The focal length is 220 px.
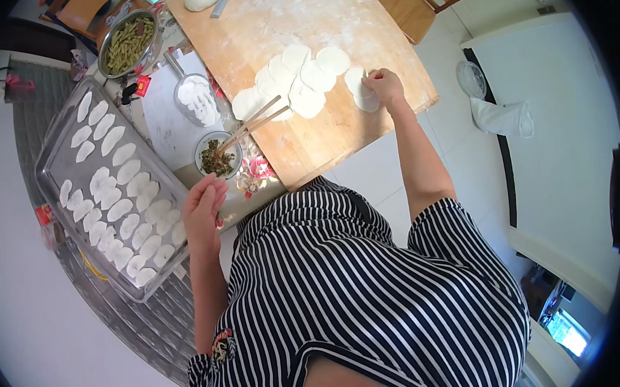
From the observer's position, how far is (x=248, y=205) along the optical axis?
564 mm

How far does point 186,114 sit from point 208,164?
0.478 ft

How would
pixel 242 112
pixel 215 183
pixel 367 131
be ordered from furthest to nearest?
pixel 367 131
pixel 242 112
pixel 215 183

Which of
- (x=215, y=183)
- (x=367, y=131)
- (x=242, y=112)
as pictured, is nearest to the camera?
(x=215, y=183)

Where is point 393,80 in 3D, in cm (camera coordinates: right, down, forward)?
(19.3, -25.3, 42.3)

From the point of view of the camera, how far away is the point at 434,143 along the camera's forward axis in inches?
57.31

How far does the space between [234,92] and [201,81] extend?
0.103 meters

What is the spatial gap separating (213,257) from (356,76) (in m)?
0.511

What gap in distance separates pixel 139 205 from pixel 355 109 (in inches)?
24.74

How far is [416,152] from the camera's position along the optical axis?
0.359 m

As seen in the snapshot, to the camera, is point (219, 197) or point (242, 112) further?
point (242, 112)

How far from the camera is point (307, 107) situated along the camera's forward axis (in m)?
0.489

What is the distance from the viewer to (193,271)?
0.312m

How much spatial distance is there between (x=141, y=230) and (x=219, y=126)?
0.368 m

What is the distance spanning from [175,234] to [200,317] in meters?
0.302

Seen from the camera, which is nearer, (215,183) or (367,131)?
(215,183)

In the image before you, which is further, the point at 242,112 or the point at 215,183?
the point at 242,112

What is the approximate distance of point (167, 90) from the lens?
0.459 metres

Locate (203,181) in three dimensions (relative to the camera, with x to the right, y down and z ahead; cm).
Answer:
(-19.4, -2.2, 36.8)

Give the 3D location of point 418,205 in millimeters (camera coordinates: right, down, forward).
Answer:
(194, 21, 358)

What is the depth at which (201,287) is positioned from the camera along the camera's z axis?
308 mm

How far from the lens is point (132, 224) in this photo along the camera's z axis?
0.464 meters

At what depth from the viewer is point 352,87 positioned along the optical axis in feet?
1.618
